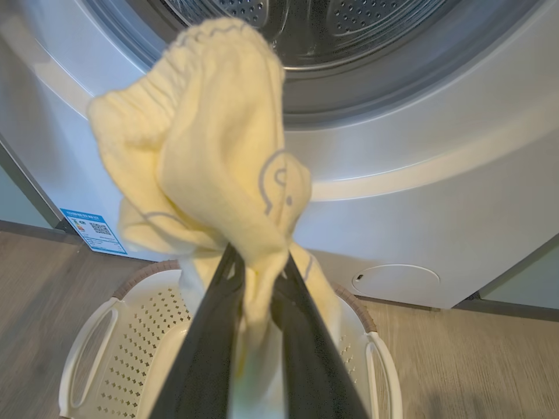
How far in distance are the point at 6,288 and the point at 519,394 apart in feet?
2.71

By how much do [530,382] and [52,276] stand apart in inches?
30.77

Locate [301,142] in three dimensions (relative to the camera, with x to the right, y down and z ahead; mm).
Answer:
(20, -62, 266)

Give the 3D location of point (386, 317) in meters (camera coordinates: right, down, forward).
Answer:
(0.173, 0.174, 0.477)

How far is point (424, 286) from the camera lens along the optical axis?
40.8 cm

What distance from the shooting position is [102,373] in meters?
0.28

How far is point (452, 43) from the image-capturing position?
0.627 ft

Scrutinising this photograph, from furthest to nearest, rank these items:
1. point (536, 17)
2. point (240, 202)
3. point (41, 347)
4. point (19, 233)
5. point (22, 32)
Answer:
point (19, 233)
point (41, 347)
point (22, 32)
point (536, 17)
point (240, 202)

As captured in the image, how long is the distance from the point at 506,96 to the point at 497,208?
11.1cm

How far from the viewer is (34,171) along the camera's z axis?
0.32 meters

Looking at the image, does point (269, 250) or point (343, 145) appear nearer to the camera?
point (269, 250)

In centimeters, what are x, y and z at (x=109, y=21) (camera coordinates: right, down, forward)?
(-12.7, -14.2, 19.9)

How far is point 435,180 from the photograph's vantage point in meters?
0.26

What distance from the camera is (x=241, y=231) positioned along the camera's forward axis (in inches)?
3.11

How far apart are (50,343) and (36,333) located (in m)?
0.03

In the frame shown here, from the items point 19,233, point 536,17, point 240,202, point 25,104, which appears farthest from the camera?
point 19,233

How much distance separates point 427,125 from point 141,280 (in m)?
0.33

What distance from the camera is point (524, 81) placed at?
0.660ft

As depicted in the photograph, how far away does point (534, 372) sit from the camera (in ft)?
1.45

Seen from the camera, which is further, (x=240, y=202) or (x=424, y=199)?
(x=424, y=199)

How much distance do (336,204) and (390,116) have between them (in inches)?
3.93

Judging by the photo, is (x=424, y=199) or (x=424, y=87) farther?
(x=424, y=199)
